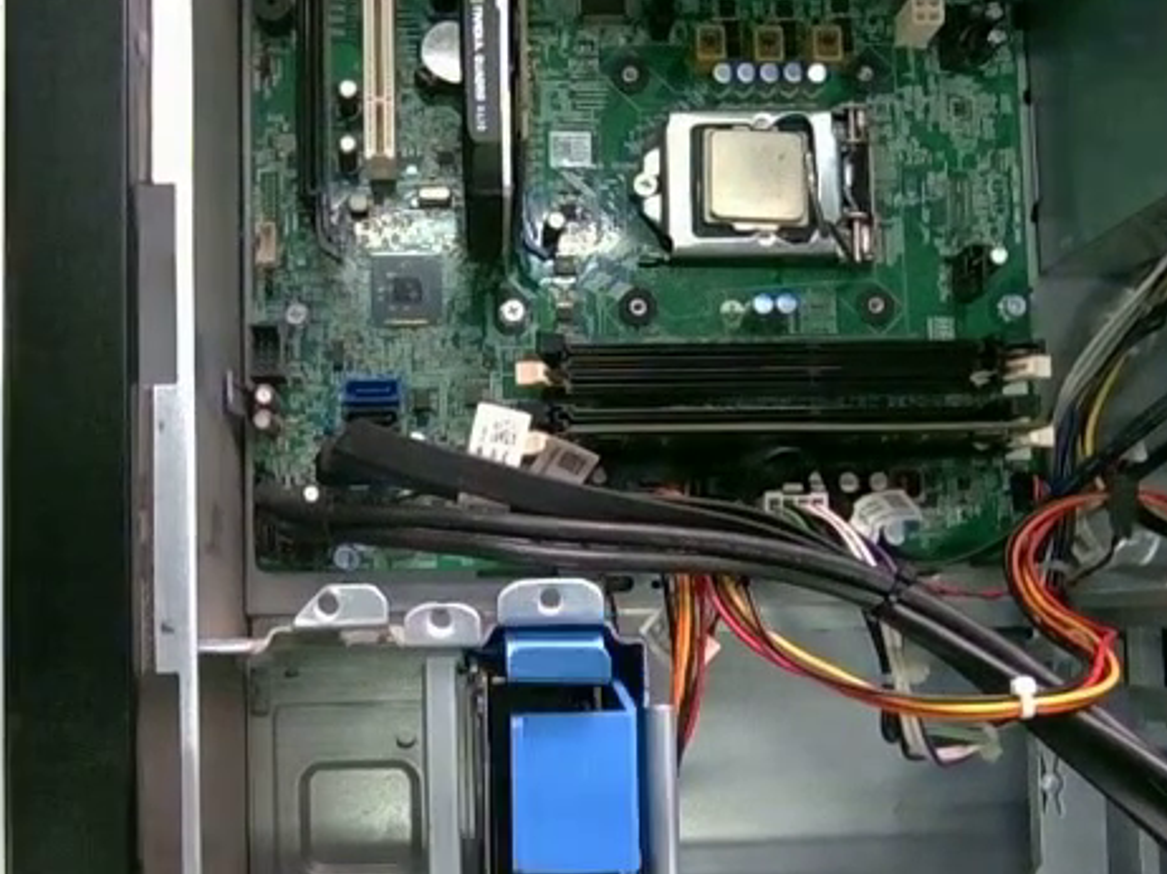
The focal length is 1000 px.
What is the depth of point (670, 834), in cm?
16.9
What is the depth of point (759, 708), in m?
0.320
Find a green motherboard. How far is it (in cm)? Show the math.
Pixel: (632, 51)
Opposite edges: (248, 228), (1026, 221)
Span in the image = sqrt((1026 - 248)^2 + (228 - 221)^2) = 778 px
Actual span ≈ 24.4 cm
Depth = focal length * actual span / span in the image = 1000 * 24.4 / 778 = 31.4 cm
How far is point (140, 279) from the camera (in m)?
0.153
